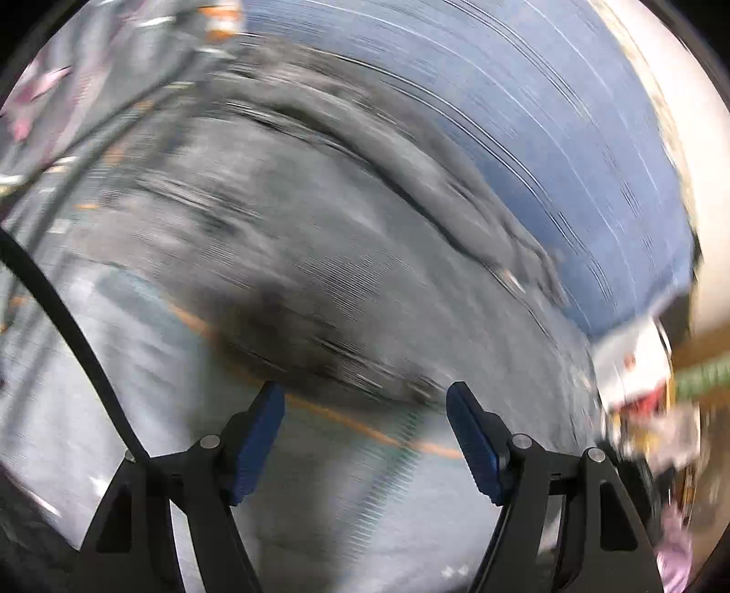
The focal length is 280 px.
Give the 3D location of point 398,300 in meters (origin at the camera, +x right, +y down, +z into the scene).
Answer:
(0.026, -0.008, 0.205)

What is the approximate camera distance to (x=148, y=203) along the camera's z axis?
126 millimetres

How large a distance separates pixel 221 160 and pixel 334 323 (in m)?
0.146

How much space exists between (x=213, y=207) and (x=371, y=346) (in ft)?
0.451

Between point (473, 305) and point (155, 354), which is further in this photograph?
point (473, 305)

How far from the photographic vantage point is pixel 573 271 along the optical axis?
1.770ft

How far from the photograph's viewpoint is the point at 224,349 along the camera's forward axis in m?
0.132

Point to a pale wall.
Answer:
(693, 182)

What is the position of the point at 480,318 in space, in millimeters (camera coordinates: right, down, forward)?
(118, 7, 264)

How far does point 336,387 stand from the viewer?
162 mm

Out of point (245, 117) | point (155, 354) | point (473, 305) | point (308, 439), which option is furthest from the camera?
point (473, 305)

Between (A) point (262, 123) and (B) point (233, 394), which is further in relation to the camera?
(A) point (262, 123)

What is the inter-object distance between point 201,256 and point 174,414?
0.088m

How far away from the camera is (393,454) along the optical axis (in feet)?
0.560

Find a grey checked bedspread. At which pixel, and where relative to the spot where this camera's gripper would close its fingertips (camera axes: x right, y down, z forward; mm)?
(356, 492), offset (-4, 79, 19)

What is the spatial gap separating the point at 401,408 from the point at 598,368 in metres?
0.713

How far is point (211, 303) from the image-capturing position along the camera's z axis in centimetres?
13.5

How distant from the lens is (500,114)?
31.8 centimetres

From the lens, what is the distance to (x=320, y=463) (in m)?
0.144
